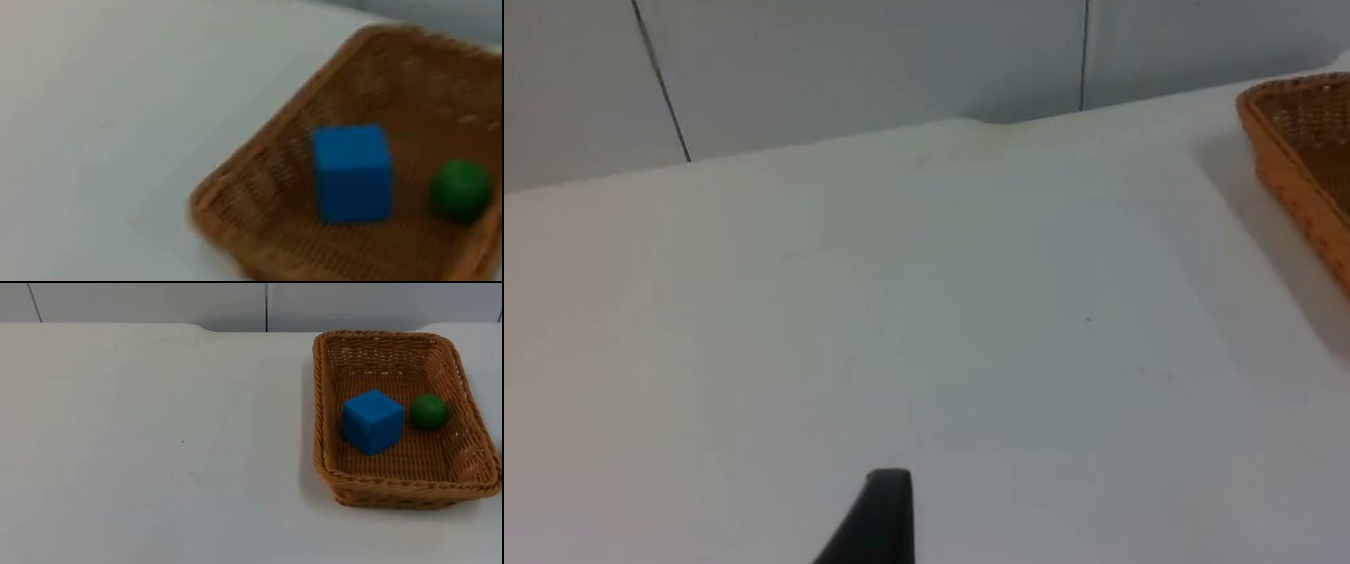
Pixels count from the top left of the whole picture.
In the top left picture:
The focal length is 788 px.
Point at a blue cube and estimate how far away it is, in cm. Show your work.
Location: (351, 171)
Opposite edges: (351, 126), (351, 222)
Span in pixels = 222 − 126 = 96 px
Physical span ≈ 6.8 cm
Depth = focal length × physical span ÷ span in pixels = 788 × 6.8 ÷ 96 = 55.8 cm
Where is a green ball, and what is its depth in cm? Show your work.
Location: (460, 189)
Opposite edges: (454, 221), (467, 162)
Span in pixels = √((467 − 454)² + (221 − 162)²) = 60 px
Physical span ≈ 4.3 cm
Depth = focal length × physical span ÷ span in pixels = 788 × 4.3 ÷ 60 = 56.5 cm
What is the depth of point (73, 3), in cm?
82.3
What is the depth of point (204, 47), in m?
0.76
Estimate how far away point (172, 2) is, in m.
0.83
